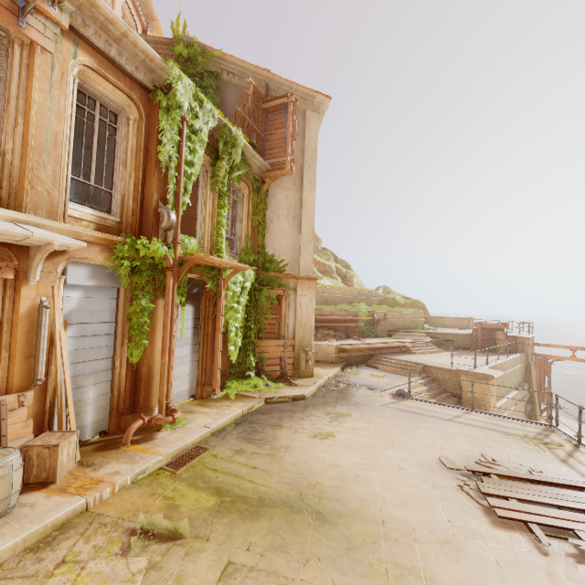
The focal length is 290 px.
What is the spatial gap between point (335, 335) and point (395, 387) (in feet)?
21.6

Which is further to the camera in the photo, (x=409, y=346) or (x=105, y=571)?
(x=409, y=346)

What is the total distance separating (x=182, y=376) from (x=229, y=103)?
35.7 ft

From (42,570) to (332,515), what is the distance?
12.7 feet

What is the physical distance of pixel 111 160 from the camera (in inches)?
277

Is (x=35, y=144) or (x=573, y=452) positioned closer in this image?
(x=35, y=144)

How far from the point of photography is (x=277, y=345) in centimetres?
1261

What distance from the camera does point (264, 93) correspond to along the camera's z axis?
41.7 ft

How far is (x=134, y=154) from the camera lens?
7.23m

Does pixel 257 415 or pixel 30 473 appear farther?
pixel 257 415

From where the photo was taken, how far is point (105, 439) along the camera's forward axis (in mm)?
6590

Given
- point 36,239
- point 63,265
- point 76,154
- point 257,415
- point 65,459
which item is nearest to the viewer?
point 36,239

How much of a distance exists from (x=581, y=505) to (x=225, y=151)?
1213 centimetres

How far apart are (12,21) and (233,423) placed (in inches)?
367

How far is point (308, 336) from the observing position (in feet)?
43.5

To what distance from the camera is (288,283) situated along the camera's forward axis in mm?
12969

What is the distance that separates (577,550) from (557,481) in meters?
1.89

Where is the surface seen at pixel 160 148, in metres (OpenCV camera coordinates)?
(-3.28, -3.58, 7.27)

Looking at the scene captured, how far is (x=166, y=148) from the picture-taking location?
741 cm

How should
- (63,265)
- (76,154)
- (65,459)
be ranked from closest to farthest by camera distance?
(65,459), (63,265), (76,154)

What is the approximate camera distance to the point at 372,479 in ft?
18.9

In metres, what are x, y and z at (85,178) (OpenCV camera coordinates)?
(-4.61, -2.53, 6.51)

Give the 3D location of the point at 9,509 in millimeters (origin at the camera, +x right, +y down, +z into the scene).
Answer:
(-4073, 3125, 4211)
